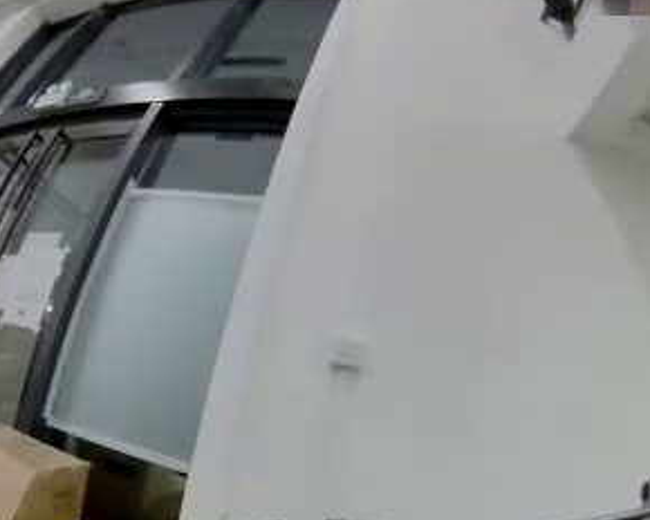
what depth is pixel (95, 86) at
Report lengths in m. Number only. 2.02
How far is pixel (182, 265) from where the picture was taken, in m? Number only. 1.46
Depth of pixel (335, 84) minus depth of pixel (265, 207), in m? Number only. 0.32
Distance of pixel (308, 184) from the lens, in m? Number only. 1.21
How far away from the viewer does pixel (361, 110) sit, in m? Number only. 1.39
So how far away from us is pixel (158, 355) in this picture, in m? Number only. 1.28
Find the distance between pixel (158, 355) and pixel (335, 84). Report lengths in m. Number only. 1.37
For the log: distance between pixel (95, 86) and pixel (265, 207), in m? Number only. 1.89
